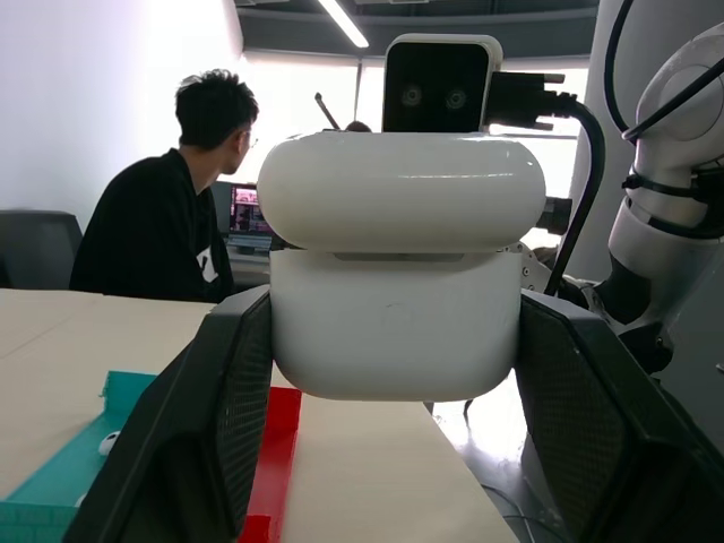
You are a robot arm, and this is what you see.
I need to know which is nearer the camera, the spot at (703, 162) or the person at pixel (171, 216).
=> The spot at (703, 162), I think.
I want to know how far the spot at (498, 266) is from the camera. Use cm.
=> Close to 8.6 centimetres.
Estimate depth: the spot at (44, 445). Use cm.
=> The spot at (44, 445) sits about 33.6 centimetres away.
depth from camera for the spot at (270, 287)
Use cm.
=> The depth is 9.1 centimetres.
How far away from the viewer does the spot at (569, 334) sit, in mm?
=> It's roughly 72 millimetres from the lens.
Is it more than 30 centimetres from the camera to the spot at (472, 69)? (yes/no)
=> No
